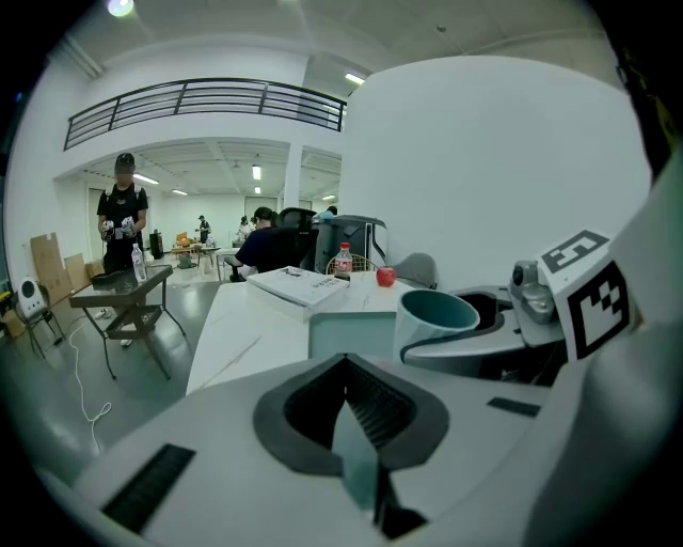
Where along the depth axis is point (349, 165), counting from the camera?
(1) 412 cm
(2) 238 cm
2
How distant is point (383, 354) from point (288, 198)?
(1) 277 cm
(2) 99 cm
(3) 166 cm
1
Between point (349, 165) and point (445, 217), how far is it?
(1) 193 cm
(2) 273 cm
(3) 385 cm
1
